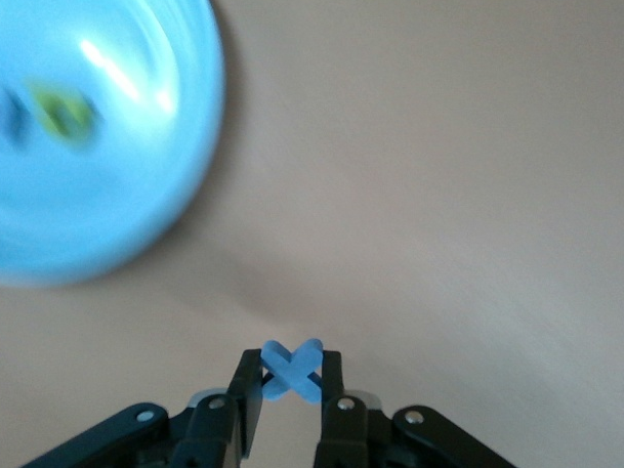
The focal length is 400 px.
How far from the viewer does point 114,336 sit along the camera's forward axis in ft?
0.72

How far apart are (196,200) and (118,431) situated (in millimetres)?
130

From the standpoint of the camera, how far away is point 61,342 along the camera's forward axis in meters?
0.22

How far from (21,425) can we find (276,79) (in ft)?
0.78

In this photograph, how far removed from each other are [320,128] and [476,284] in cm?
11.9

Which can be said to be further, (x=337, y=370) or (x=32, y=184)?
(x=32, y=184)

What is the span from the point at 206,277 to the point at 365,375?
0.336 ft

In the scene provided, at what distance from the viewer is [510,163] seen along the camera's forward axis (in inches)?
8.23

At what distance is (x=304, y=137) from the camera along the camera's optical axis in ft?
0.69

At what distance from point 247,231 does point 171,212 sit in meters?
0.04

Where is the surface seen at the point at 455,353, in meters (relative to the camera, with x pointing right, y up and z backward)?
(0.079, -0.066, -0.216)

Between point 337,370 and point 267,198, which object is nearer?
point 337,370

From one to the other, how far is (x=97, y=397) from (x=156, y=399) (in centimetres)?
3.3

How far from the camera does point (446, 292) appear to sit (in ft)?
0.70

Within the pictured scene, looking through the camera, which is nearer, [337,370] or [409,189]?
[337,370]

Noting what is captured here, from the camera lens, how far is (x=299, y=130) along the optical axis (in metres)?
0.21

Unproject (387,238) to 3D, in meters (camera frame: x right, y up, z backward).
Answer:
(0.041, -0.002, -0.213)

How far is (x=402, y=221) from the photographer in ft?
0.69

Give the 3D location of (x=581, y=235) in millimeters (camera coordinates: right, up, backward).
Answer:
(145, -1, -211)

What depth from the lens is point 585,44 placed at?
0.20 metres

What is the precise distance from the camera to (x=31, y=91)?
0.21 metres
